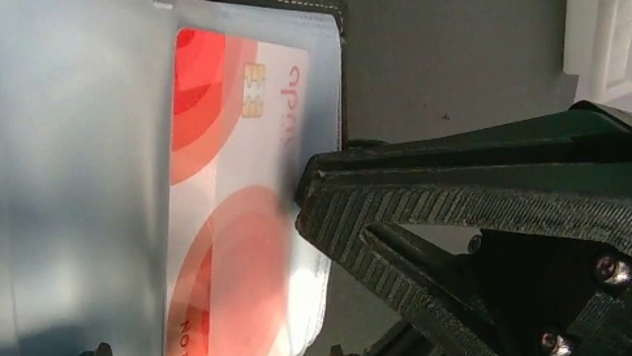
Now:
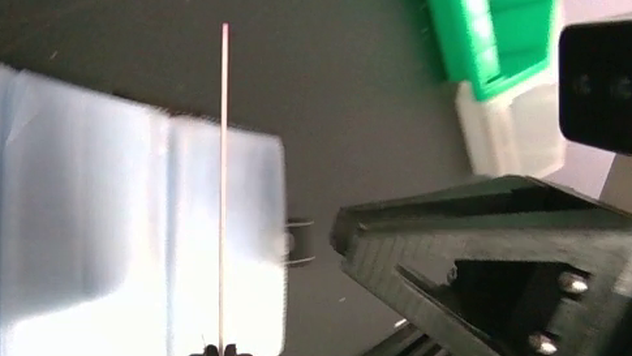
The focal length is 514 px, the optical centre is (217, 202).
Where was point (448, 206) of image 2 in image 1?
moved
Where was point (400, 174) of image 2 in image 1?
[494, 77]
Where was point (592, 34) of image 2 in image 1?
moved
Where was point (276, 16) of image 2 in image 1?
out of view
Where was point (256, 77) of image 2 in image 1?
out of view
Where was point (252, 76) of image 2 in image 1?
out of view
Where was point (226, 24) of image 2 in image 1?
out of view
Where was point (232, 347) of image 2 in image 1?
on the gripper
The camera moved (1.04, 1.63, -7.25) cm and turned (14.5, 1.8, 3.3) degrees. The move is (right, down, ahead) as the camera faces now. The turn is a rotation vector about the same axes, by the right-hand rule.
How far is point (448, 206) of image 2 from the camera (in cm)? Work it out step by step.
Match in image 1: it moved, so can't triangulate
Depth ≈ 17.6 cm
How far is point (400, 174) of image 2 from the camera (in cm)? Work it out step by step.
Match in image 1: (494, 77)
Lens distortion: small
Without the rotation = (494, 77) rotated by (-14.5, -1.8, -3.3) degrees = (462, 196)
Disparity in x = 462 − 400 = 62 px
Pixels from centre = 462 − 217 = 245 px
Depth = (focal length × move right − pixels from centre × move ahead) ÷ disparity = (514 × 1.04 − 245 × (-7.25)) ÷ 62 = (534.56 − (-1776.25)) ÷ 62 = 2310.81 ÷ 62 = 37.3 cm
